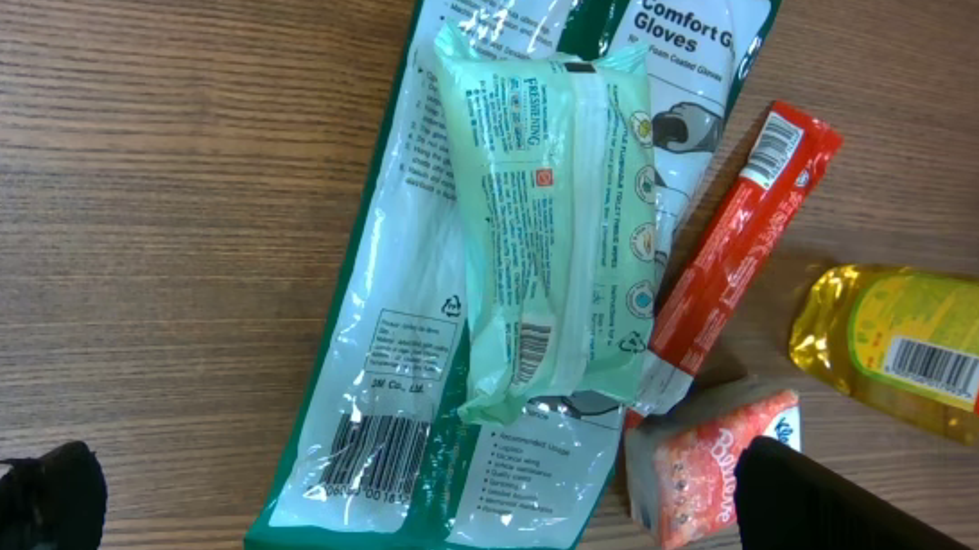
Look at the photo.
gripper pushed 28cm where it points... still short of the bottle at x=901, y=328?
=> No.
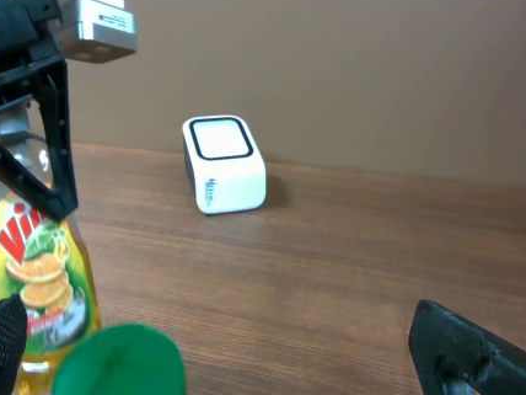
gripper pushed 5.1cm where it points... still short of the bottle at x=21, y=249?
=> Yes.
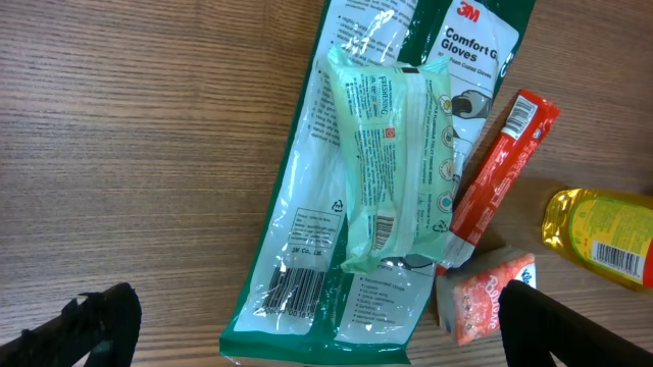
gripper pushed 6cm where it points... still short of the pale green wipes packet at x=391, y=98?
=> Yes.
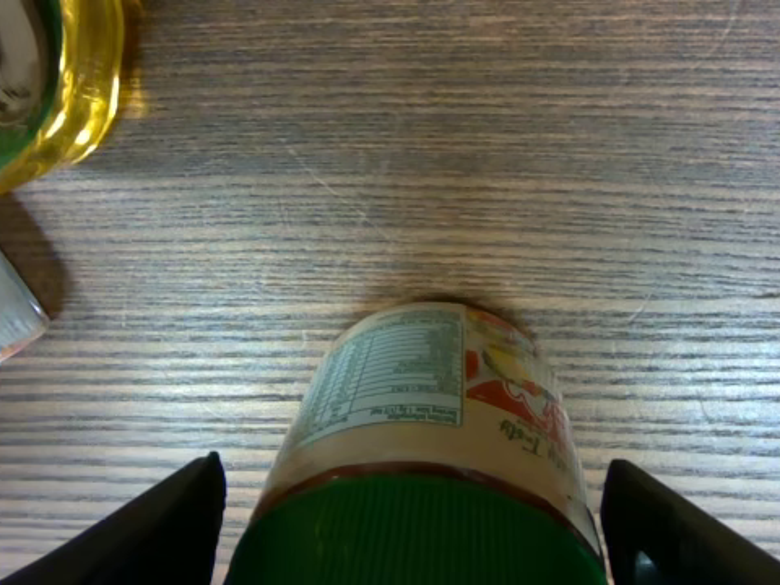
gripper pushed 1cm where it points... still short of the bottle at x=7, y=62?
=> Yes.
